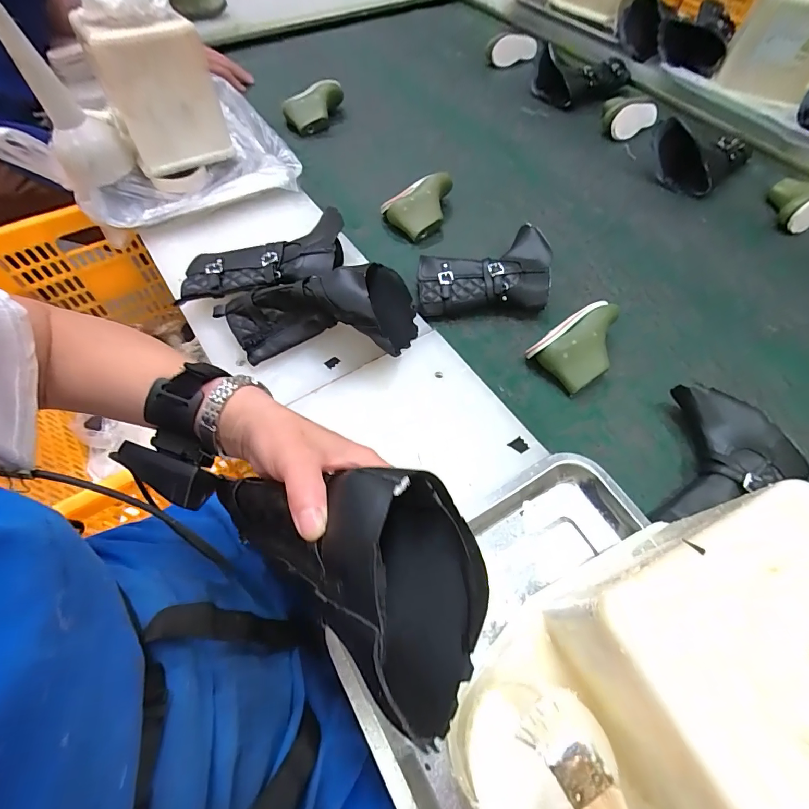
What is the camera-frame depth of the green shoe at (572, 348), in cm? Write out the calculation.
Edge pixels: (540, 366), (618, 307)
True span across the view ≈ 12.6 cm
Span in the image = √((618 − 540)² + (366 − 307)²) = 98 px
Focal length ≈ 410 px
Depth = focal length × true span ÷ span in the image = 410 × 12.6 ÷ 98 = 52.7 cm
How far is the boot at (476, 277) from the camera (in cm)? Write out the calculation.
Edge pixels: (417, 274), (551, 264)
True span across the view ≈ 19.2 cm
Span in the image = √((551 − 417)² + (274 − 264)²) = 134 px
Depth = focal length × true span ÷ span in the image = 410 × 19.2 ÷ 134 = 58.7 cm
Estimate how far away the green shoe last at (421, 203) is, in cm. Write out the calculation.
Edge pixels: (387, 223), (452, 180)
True span across the view ≈ 12.5 cm
Span in the image = √((452 − 387)² + (223 − 180)²) = 78 px
Depth = focal length × true span ÷ span in the image = 410 × 12.5 ÷ 78 = 65.7 cm
